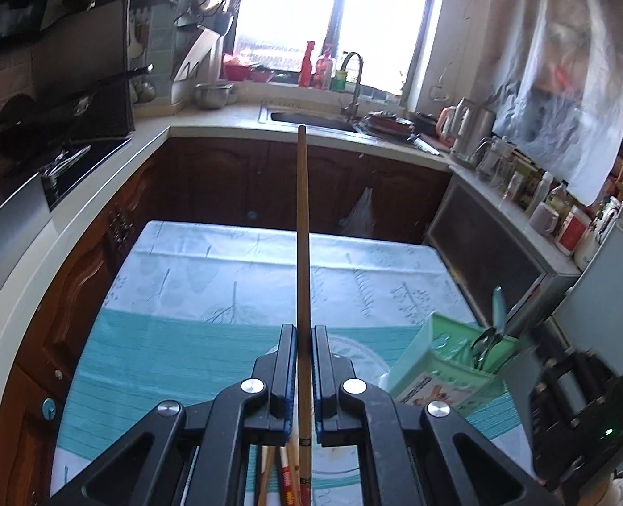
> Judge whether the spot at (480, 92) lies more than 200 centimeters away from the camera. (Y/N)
N
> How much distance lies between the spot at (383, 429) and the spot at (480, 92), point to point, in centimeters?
Around 171.1 centimeters
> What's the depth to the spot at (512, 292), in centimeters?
Around 66.7 centimeters
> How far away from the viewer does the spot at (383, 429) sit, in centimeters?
Around 6.0 centimeters
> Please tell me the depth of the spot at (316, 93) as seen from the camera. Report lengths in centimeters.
Around 121.8 centimeters
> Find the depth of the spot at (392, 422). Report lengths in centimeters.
Around 6.2 centimeters
